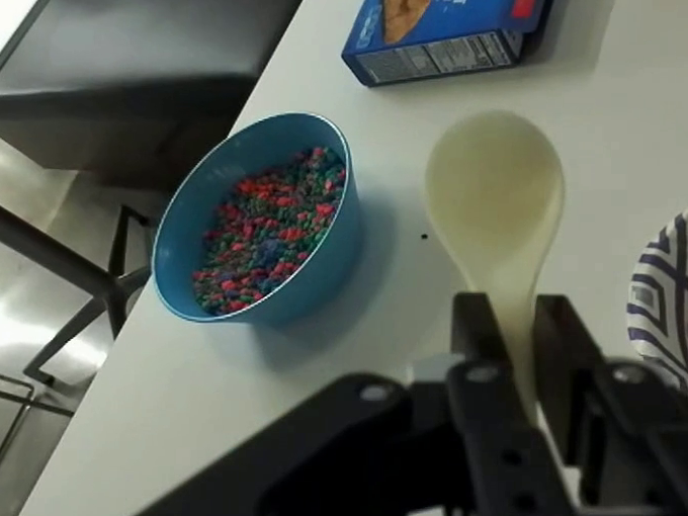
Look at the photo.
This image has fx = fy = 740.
1. Relative to the camera, is the surface at (x=559, y=276) farther off than the spoon at (x=496, y=191)? Yes or no?
Yes.
2. How far is the surface at (x=646, y=451) from me, looking through this camera?
Roughly 3.9 inches.
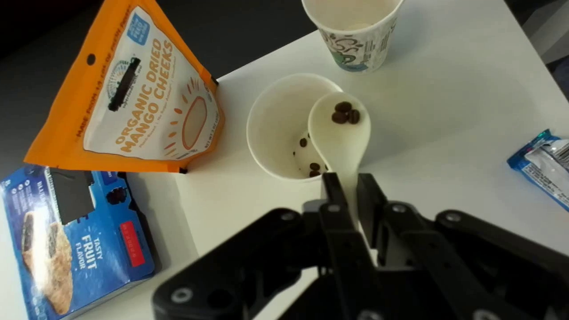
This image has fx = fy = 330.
3. Relative to the camera, is the surface at (x=154, y=216) farther off than the cup at (x=272, y=126)? Yes or no?
Yes.
4. How far is the surface at (x=108, y=239) from me, looking through this camera?
Roughly 14.3 inches.
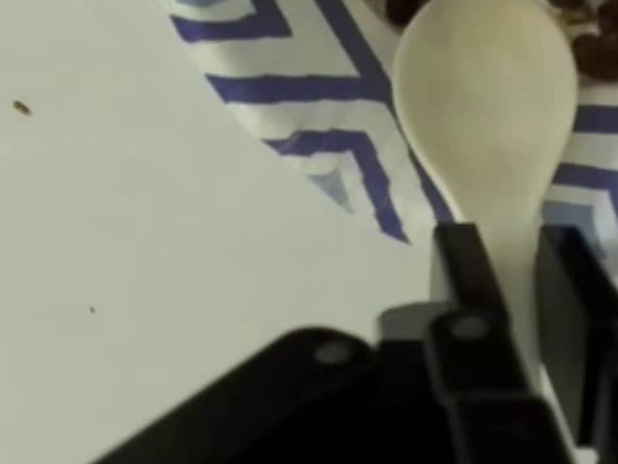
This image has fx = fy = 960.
5. Relative to the camera, is the pale cream spoon at (x=487, y=75) farther off than the surface at (x=467, y=367)? Yes or no?
Yes.
6. How far is the surface at (x=399, y=296) from me, looking through this camera?
Roughly 9.7 inches.
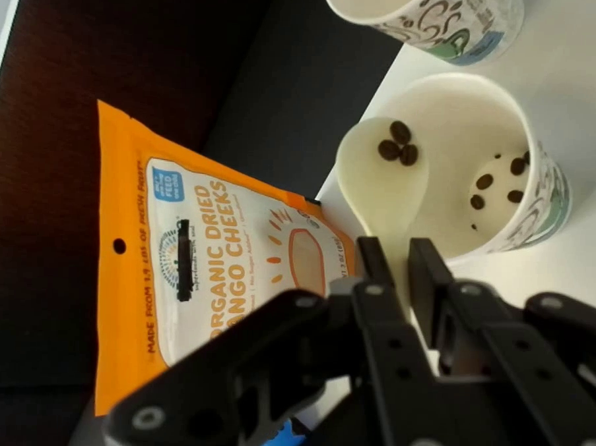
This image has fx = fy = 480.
7. Relative to the camera, is the pale cream spoon at (x=382, y=193) farther off than the orange mango bag at (x=126, y=298)? Yes or no?
No.
8. How far is the white patterned paper cup at (x=551, y=203) from me, looking through this camera?
Roughly 8.9 inches.
